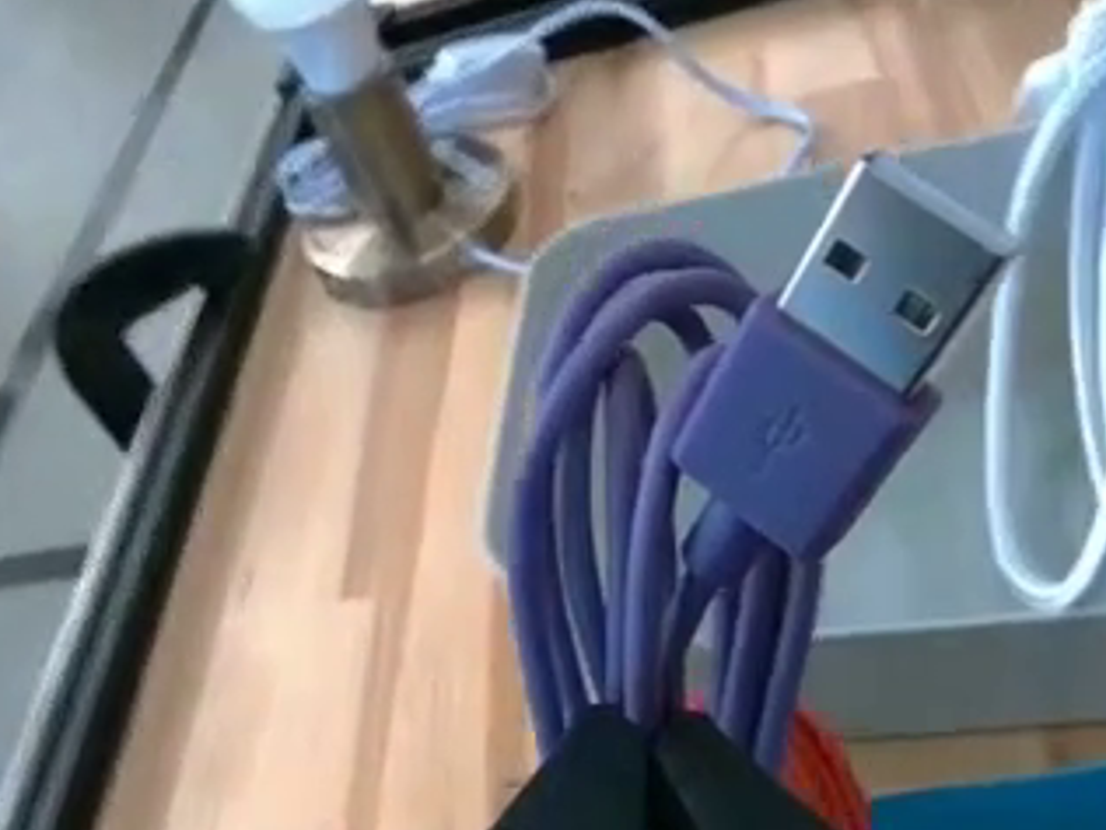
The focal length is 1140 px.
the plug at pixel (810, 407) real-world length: 0.031 m
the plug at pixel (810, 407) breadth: 0.017 m
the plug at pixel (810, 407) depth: 0.097 m
